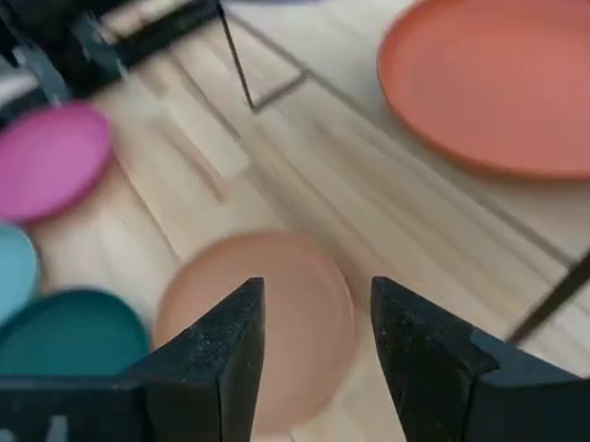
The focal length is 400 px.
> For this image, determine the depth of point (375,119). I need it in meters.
0.504 meters
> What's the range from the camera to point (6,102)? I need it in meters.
0.626 meters
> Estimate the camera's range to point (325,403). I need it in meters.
0.335 meters
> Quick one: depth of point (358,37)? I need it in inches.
23.7 inches
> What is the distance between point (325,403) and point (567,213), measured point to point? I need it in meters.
0.299 meters
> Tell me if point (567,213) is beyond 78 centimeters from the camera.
no
